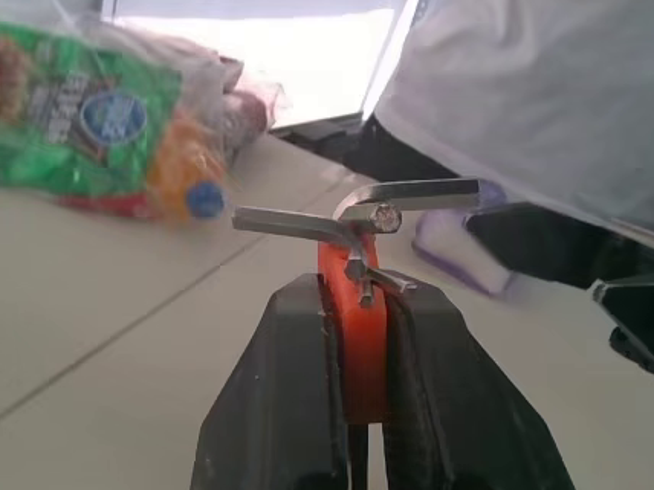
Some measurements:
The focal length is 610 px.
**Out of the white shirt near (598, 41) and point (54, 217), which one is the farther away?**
It's the white shirt near (598, 41).

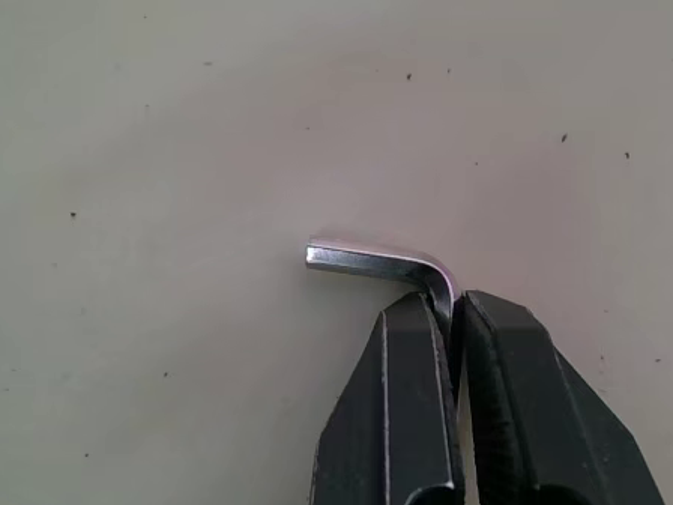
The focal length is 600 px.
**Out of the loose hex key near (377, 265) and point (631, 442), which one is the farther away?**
It's the loose hex key near (377, 265).

